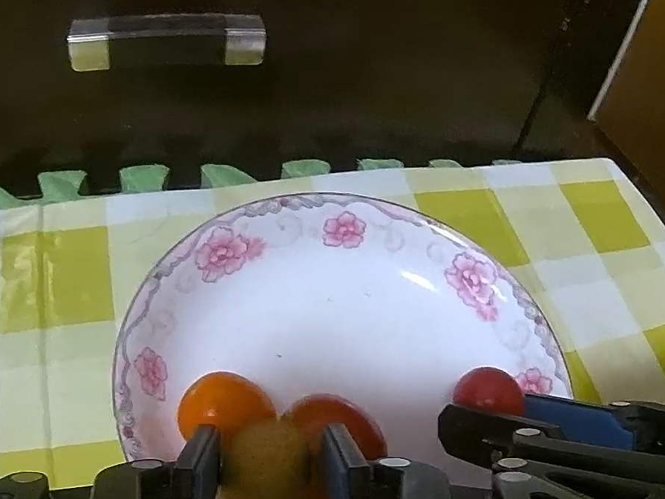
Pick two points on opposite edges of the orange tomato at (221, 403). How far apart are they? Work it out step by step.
Actual span ≈ 3.1 cm
Edges: (177, 426), (258, 386)
Apparent span = √((258 − 177)² + (426 − 386)²) = 90 px
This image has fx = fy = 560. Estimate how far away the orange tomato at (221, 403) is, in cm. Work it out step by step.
Distance = focal length × actual span ÷ apparent span = 560 × 3.1 ÷ 90 = 19.3 cm
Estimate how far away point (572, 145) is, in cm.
33.8
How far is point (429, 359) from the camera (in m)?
0.243
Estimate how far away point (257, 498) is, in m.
0.143
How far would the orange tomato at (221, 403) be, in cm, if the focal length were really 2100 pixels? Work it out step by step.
Distance = focal length × actual span ÷ apparent span = 2100 × 3.1 ÷ 90 = 72.3 cm
